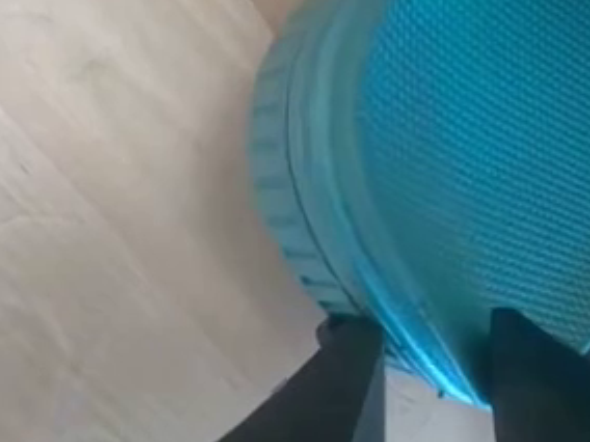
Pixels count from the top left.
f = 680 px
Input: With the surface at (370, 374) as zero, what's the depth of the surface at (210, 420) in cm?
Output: Approx. 3.9 cm
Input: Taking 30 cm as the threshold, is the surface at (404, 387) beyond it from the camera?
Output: Nope
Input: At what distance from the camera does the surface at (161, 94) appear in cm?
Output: Approx. 11.9 cm
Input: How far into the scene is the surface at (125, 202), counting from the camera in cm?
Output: Approx. 11.6 cm
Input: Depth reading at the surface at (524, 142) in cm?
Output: Approx. 12.5 cm
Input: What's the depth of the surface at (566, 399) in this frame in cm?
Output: Approx. 7.0 cm
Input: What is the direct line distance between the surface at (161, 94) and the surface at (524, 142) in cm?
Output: Approx. 6.7 cm
